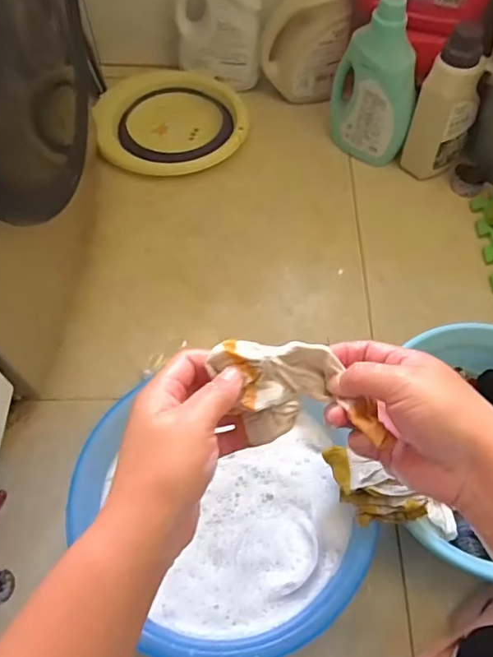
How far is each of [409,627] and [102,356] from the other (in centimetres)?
59.7

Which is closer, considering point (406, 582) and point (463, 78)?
point (406, 582)

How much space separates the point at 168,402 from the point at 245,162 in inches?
34.65

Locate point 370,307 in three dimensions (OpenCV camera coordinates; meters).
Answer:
(0.223, -0.036, 0.927)

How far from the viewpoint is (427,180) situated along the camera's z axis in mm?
1067

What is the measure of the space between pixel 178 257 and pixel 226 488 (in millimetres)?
446

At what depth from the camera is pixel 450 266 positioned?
0.97 m

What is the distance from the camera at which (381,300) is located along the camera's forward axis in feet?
3.08

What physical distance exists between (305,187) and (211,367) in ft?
2.61

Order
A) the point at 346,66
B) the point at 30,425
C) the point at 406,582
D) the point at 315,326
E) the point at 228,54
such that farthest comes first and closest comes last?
1. the point at 228,54
2. the point at 346,66
3. the point at 315,326
4. the point at 30,425
5. the point at 406,582

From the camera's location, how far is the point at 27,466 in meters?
0.77

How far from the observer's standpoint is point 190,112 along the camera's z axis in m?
1.18

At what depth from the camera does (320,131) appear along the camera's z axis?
113.5cm

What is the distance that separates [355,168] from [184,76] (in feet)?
1.35

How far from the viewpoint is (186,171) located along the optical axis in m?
1.10

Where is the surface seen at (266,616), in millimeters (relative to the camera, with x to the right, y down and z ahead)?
(24, 335, 595)

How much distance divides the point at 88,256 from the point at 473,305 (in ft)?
2.28

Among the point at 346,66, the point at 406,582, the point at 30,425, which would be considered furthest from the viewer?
the point at 346,66

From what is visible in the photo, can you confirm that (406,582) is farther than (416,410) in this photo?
Yes

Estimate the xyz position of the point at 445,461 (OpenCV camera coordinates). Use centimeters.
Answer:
(10.5, 7.0, 26.7)

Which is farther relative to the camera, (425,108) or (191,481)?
(425,108)

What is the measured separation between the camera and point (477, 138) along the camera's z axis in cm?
106.6

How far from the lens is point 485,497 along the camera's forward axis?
25.7 centimetres
